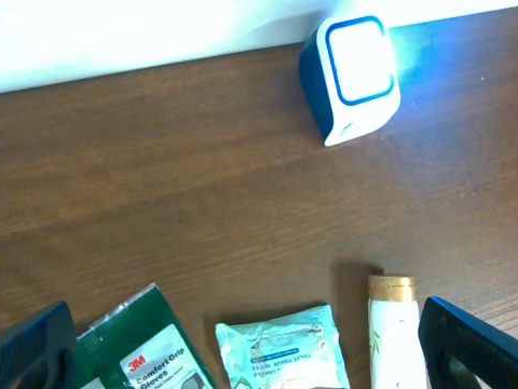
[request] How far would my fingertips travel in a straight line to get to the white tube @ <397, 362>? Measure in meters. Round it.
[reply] 0.33 meters.
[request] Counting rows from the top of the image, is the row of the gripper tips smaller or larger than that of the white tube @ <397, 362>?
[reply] Smaller.
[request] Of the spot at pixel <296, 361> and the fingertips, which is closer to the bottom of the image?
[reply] The spot at pixel <296, 361>.
